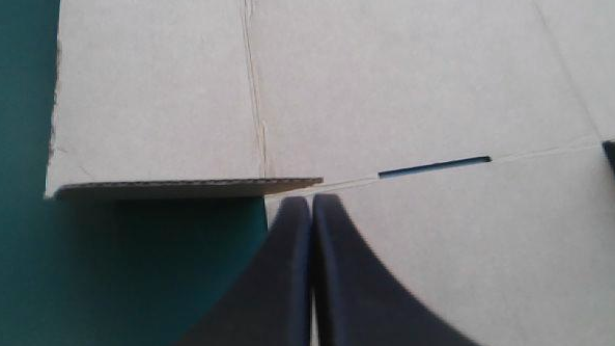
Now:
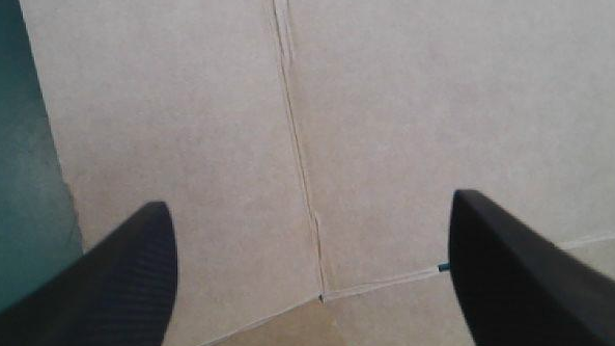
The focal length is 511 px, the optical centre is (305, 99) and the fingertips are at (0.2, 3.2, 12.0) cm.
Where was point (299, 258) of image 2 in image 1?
[244, 159]
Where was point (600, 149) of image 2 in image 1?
[517, 79]
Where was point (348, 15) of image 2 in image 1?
out of view
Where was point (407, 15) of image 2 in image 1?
out of view
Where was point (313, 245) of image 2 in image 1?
[259, 148]
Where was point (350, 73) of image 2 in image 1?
[297, 21]
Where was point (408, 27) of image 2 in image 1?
out of view
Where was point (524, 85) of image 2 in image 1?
[439, 33]
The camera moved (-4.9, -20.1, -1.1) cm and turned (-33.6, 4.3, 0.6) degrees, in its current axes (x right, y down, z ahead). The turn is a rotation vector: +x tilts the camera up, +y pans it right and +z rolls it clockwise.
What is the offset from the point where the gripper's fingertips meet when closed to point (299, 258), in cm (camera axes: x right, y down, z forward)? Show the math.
Match in image 1: (244, 159)
Lens distortion: small
With the camera's turn undone = (244, 159) rotated by (33.6, -4.3, -0.6) degrees = (193, -161)
Parallax in y = -161 − 258 = -419 px
Pixels from centre = -161 − 99 = -260 px
Depth = (focal length × move down − pixels from centre × move ahead) ÷ parallax = (511 × (-20.1) − (-260) × (-1.1)) ÷ (-419) = (-10271.1 − 286) ÷ (-419) = -10557.1 ÷ (-419) = 25.2 cm
Right of the camera = (x − centre x) × depth ÷ focal length = (299 − 305) × 25.2 ÷ 511 = -0.3 cm
Down from the camera = (y − centre y) × depth ÷ focal length = (258 − 99) × 25.2 ÷ 511 = 7.8 cm
Offset = (right, down, depth) − fingertips = (-0.3, 7.8, 25.2) − (0.2, 3.2, 12.0) = (-0.5, 4.6, 13.2) cm
Between the fingers? no
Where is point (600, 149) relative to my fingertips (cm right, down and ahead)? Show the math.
Match in image 1: (517, 79)
Lens distortion: small
With the camera's turn undone = (517, 79) rotated by (33.6, -4.3, -0.6) degrees = (513, -266)
Parallax in y = -266 − 149 = -415 px
Pixels from centre = -266 − 99 = -365 px
Depth = (focal length × move down − pixels from centre × move ahead) ÷ parallax = (511 × (-20.1) − (-365) × (-1.1)) ÷ (-415) = (-10271.1 − 401.5) ÷ (-415) = -10672.6 ÷ (-415) = 25.7 cm
Right of the camera ≈ 14.6 cm
Down from the camera ≈ 2.5 cm
Offset = (right, down, depth) − fingertips = (14.6, 2.5, 25.7) − (0.2, 3.2, 12.0) = (14.4, -0.7, 13.7) cm
Between the fingers? no
